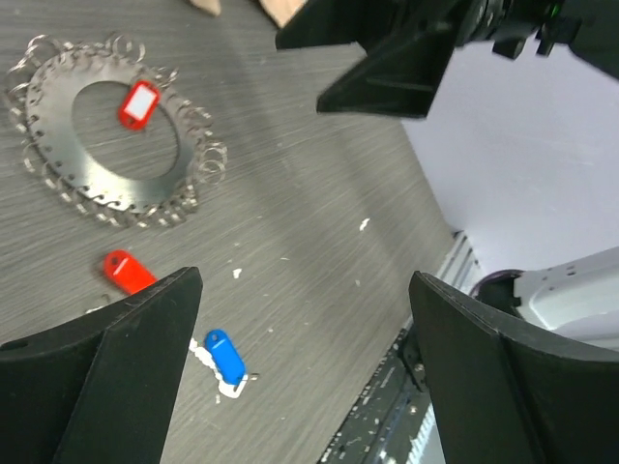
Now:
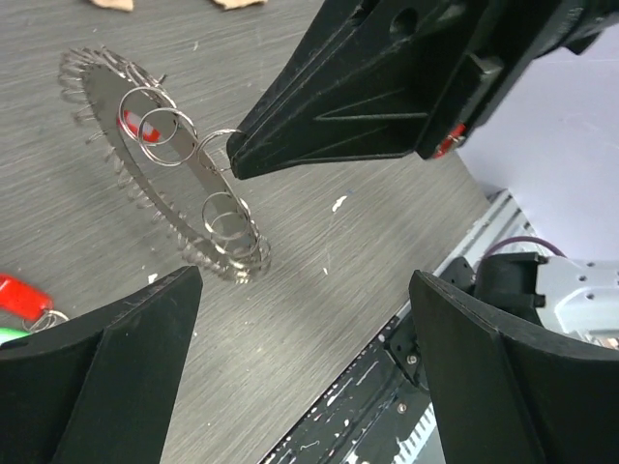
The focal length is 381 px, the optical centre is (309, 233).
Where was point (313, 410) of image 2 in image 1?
[354, 409]
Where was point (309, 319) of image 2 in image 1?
[349, 325]
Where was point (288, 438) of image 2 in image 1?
[339, 434]
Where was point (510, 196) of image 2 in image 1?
[465, 237]
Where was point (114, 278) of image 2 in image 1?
[208, 269]
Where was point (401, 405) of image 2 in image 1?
[413, 407]
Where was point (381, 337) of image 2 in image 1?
[395, 346]
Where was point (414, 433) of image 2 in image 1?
[420, 432]
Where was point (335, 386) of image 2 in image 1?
[367, 387]
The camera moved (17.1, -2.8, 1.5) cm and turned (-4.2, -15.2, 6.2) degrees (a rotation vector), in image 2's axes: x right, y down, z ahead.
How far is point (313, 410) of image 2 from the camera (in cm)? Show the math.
Same point in image 1: (354, 409)
Lens distortion: small
With the camera's turn undone = (354, 409) rotated by (4.2, 15.2, -6.2) degrees = (478, 376)
Parallax in x = 478 − 313 = 165 px
Pixels from centre = 478 − 309 = 169 px
Depth = (focal length × move right − pixels from centre × move ahead) ÷ parallax = (381 × 17.1 − 169 × 1.5) ÷ 165 = (6515.1 − 253.5) ÷ 165 = 6261.6 ÷ 165 = 37.9 cm
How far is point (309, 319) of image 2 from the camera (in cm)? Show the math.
Same point in image 1: (349, 325)
Lens distortion: small
With the camera's turn undone = (349, 325) rotated by (4.2, 15.2, -6.2) degrees = (464, 290)
Parallax in x = 464 − 309 = 155 px
Pixels from centre = 464 − 309 = 155 px
Depth = (focal length × move right − pixels from centre × move ahead) ÷ parallax = (381 × 17.1 − 155 × 1.5) ÷ 155 = (6515.1 − 232.5) ÷ 155 = 6282.6 ÷ 155 = 40.5 cm
